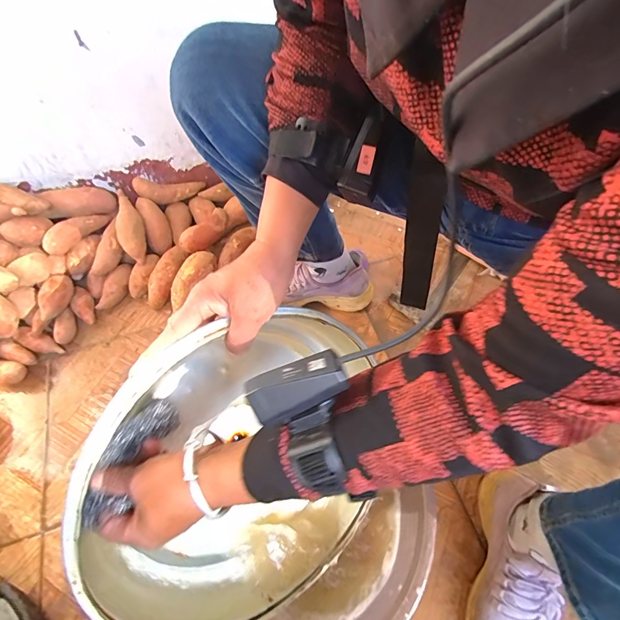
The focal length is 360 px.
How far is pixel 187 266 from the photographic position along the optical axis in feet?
2.36

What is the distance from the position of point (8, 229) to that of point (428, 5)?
805mm

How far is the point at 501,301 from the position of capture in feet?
0.63

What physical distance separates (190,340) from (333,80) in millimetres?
250

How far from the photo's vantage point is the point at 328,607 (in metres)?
0.44

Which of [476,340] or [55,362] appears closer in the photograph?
[476,340]

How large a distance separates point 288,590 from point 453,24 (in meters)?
0.54

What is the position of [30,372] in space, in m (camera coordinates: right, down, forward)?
(-0.515, 0.114, 0.669)

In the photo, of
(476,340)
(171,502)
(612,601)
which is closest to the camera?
(476,340)

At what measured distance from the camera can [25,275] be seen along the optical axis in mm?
704

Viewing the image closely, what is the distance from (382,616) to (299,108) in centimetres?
51.1

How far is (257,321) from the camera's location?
30.7cm

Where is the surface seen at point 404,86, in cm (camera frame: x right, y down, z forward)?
(5.6, -13.3, 21.6)

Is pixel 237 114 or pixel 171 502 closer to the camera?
pixel 171 502

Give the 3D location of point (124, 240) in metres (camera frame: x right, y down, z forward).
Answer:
(-0.366, -0.137, 0.718)

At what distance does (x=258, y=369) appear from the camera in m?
0.44

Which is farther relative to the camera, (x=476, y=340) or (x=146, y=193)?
(x=146, y=193)

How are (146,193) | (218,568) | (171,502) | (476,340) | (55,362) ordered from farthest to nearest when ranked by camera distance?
1. (146,193)
2. (55,362)
3. (218,568)
4. (171,502)
5. (476,340)

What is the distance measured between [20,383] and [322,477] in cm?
67.5

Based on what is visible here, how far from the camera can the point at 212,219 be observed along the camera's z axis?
0.76 meters

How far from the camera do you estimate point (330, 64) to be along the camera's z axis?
302mm

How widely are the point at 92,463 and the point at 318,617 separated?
34.0 cm

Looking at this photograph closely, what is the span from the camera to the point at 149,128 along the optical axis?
2.348 ft
